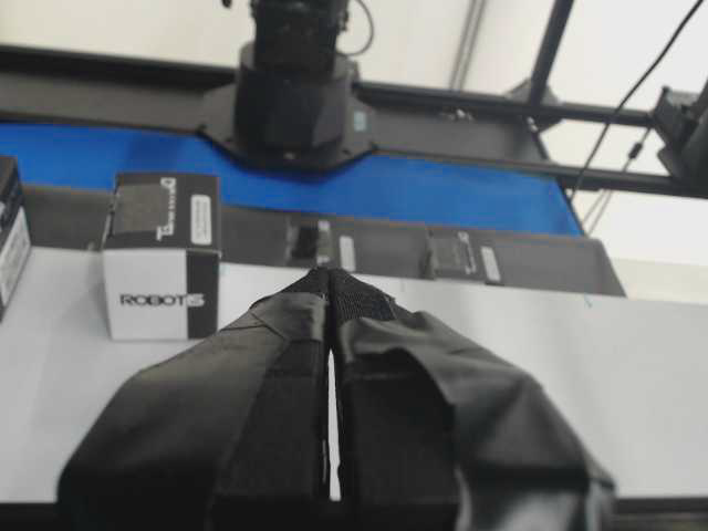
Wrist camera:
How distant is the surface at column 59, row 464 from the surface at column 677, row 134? roughly 84.9 cm
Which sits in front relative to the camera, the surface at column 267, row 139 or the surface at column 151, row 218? the surface at column 151, row 218
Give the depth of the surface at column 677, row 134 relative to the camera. roughly 88.8 cm
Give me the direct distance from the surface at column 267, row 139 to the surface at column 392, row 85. roughly 25.4 cm
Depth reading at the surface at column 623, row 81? roughly 161.6 cm
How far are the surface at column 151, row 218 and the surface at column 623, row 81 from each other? roughly 154.4 cm
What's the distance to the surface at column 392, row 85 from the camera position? roughly 94.6 cm
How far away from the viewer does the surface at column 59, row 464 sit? roughly 27.6 cm
